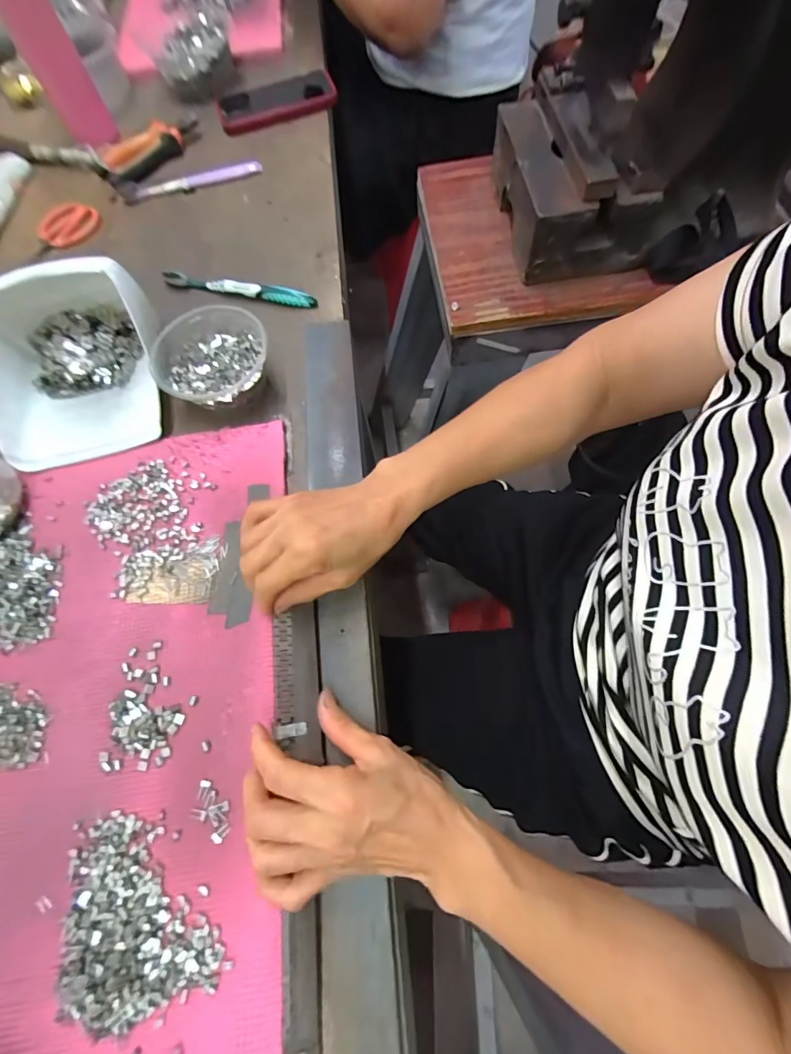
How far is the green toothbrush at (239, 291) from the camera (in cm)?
48.0
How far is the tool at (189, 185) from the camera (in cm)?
56.6
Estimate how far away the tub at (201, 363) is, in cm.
41.3
